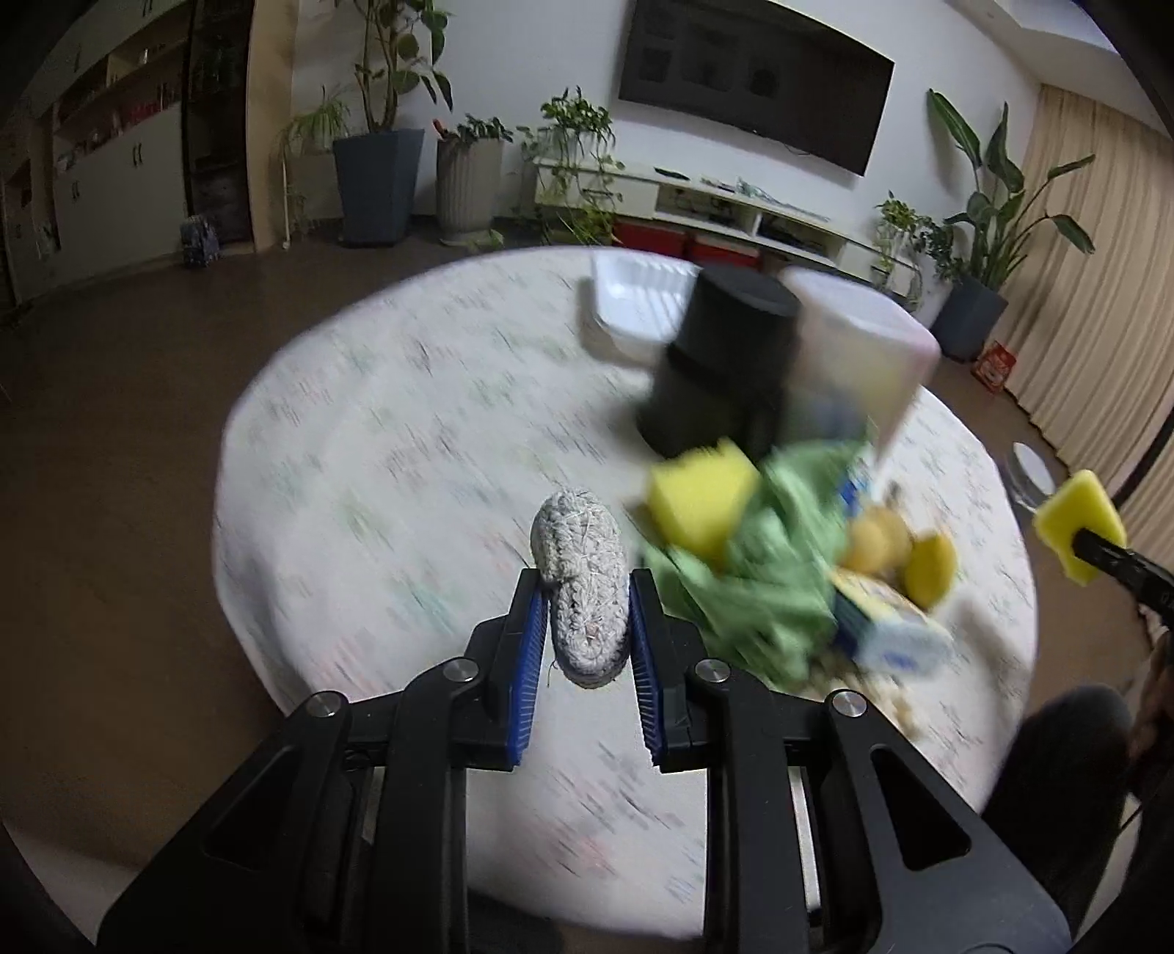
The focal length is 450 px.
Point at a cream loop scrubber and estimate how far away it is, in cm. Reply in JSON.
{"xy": [577, 548], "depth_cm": 11.3}
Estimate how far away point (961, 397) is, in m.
1.65
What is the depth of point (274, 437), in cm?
24.2
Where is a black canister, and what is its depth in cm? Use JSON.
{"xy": [719, 379], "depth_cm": 24.0}
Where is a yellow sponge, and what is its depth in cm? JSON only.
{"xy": [698, 494], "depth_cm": 22.7}
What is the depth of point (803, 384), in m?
0.25
